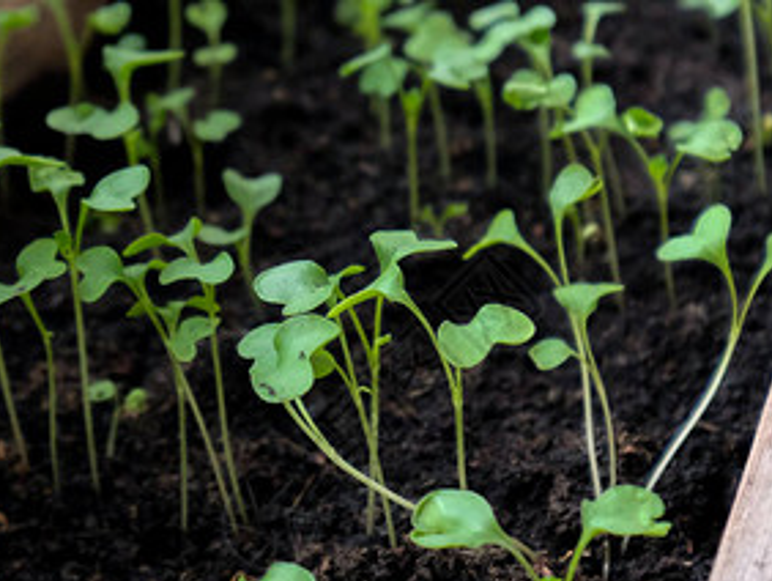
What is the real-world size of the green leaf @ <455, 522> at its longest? 0.6 in
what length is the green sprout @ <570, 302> 2.4 in
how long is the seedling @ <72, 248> 2.3 in
